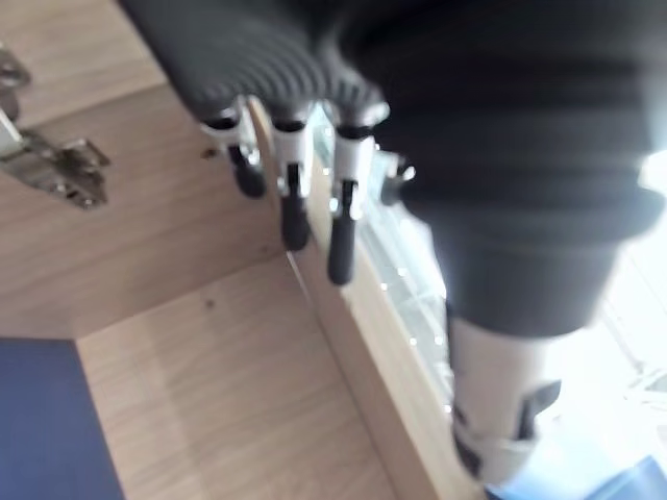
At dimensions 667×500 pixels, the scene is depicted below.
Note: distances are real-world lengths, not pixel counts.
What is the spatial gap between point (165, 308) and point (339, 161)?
0.42 m

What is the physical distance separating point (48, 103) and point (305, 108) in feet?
0.36

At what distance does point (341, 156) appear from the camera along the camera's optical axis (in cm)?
10.5

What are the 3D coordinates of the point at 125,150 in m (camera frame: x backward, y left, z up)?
(-0.159, 0.108, 0.055)

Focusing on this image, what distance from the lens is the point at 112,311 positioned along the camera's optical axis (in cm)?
37.7

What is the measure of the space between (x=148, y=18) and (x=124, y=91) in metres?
0.11

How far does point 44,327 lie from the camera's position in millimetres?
330

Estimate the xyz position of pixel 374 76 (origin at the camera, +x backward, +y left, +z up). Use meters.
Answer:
(-0.051, -0.005, 0.029)

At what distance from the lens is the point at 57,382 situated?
0.38 m

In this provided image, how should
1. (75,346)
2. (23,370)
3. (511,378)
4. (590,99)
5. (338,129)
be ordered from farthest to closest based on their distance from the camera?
(75,346)
(23,370)
(338,129)
(511,378)
(590,99)

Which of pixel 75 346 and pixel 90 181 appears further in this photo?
pixel 75 346

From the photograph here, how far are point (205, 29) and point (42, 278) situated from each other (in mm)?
291

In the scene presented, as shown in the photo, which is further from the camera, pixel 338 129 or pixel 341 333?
pixel 341 333

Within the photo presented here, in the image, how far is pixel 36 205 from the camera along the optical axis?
0.17 metres

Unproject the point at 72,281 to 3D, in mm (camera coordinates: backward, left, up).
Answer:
(-270, 229, -19)

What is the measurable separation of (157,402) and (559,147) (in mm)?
501

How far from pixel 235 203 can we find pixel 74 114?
0.14 m

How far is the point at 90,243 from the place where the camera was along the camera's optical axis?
229 mm

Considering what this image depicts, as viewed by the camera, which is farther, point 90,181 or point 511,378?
point 90,181

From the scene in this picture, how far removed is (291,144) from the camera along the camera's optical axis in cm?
11.7

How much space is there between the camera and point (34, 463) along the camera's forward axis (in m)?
0.31

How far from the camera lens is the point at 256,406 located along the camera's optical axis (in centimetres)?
42.1

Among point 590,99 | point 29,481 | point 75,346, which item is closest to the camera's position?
point 590,99
